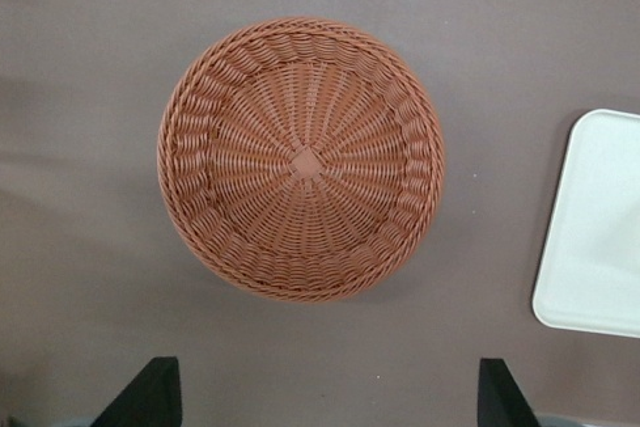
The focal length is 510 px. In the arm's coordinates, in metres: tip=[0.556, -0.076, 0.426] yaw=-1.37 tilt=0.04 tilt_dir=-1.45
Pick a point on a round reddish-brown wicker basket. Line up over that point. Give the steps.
Round reddish-brown wicker basket: pixel (302, 143)
Going straight down, the gripper lands at: (344, 188)
Gap right in the image ≈ -0.044 m
Gap up in the image ≈ 0.051 m
Image right, in the arm's axes = (cos(yaw), sin(yaw)) = (cos(-1.37), sin(-1.37)) = (0.199, -0.980)
Image up, in the arm's axes = (-sin(yaw), cos(yaw)) = (0.980, 0.199)
Move = gap right × image right + gap up × image up = -0.044 × (0.199, -0.980) + 0.051 × (0.980, 0.199) = (0.041, 0.053) m
Target = tip + move = (0.556, -0.076) + (0.041, 0.053) = (0.597, -0.023) m
Distance to move = √(0.041² + 0.053²) = 0.067 m
Already lined up (within 0.02 m)? 0.067 ≥ 0.02, so no
